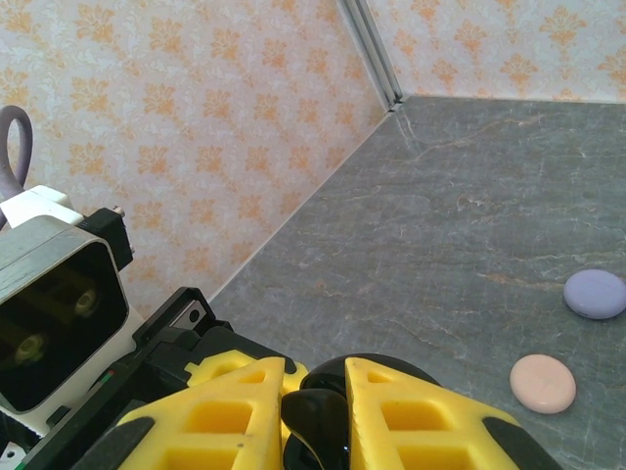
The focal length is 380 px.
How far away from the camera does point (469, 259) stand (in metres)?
0.463

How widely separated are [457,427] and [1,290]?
10.5cm

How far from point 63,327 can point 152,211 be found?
0.579 meters

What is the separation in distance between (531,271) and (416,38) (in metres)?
0.501

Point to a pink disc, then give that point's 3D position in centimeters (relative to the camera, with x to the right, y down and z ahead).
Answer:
(543, 383), at (19.4, 13.0, 32.4)

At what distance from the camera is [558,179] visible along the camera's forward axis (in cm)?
47.6

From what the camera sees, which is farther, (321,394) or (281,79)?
(281,79)

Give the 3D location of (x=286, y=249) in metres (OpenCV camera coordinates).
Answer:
(-0.053, 0.030, 0.656)

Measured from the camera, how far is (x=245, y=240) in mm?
766

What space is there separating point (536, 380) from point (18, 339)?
367mm

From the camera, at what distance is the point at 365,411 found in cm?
6.6

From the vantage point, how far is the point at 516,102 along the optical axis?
2.010 feet

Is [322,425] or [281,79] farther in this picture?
[281,79]

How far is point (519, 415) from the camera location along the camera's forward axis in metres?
0.334

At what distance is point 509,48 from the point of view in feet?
1.941

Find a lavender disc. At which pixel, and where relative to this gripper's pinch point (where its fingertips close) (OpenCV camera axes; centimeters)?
(596, 295), offset (25.7, 2.3, 25.6)

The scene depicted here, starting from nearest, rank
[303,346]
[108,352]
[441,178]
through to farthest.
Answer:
1. [108,352]
2. [303,346]
3. [441,178]

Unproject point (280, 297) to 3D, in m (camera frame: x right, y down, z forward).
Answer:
(-0.056, 0.100, 0.586)

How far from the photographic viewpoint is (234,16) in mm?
628
